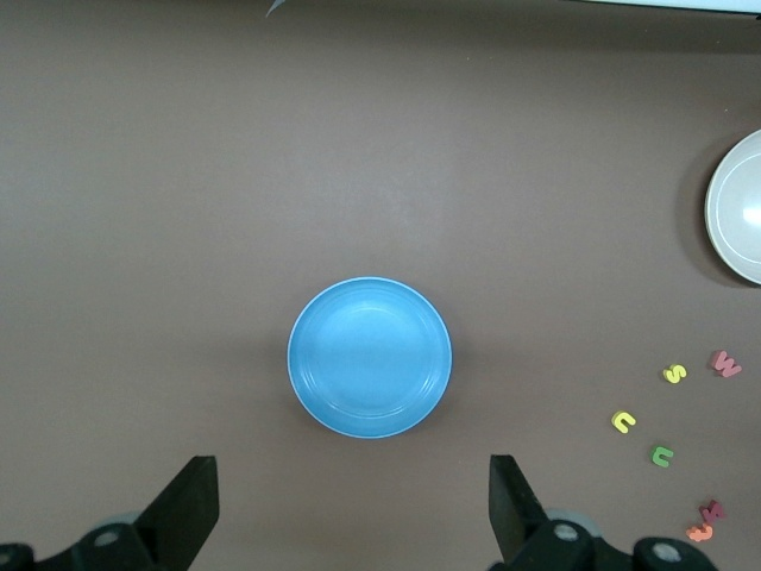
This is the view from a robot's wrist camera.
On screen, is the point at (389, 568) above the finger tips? No
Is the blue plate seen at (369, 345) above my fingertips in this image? Yes
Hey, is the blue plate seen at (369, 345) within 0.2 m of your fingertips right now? No
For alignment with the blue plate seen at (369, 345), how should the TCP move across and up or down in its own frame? 0.009 m left / 0.041 m down
